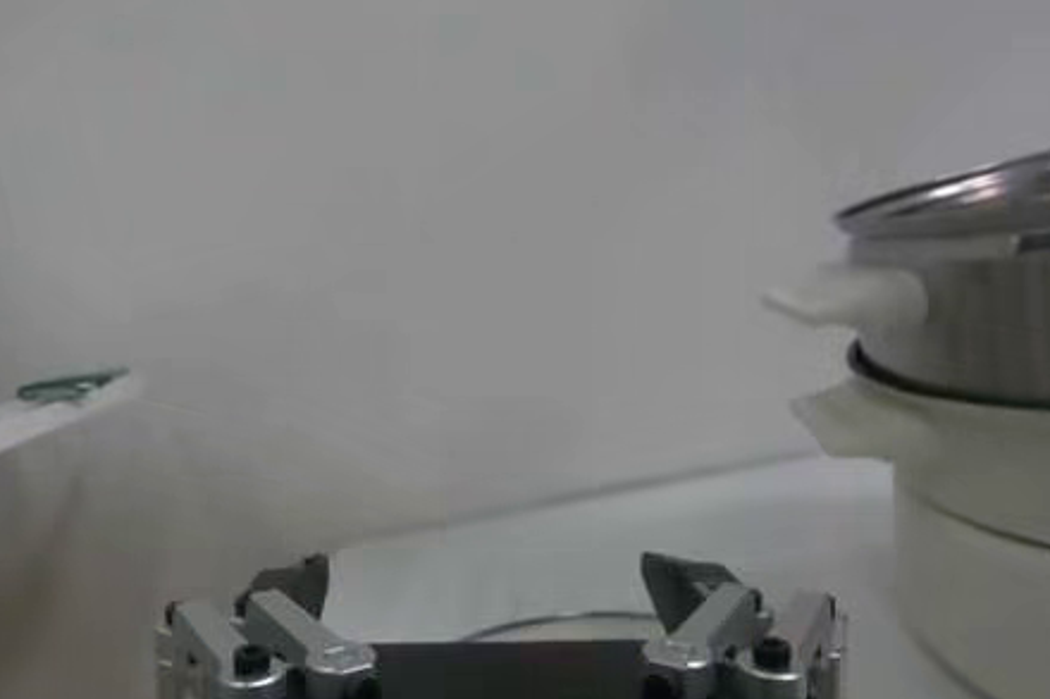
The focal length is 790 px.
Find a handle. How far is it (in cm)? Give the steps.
Position in the image: (872, 299)
Edges: (764, 298), (927, 298)
Size in pixels = 927 - 764 = 163 px
True size ~ 7.0 cm
Depth = focal length * true size / size in pixels = 790 * 7.0 / 163 = 33.9 cm
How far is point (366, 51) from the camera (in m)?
0.666
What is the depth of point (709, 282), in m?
0.668
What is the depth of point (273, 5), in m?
0.669
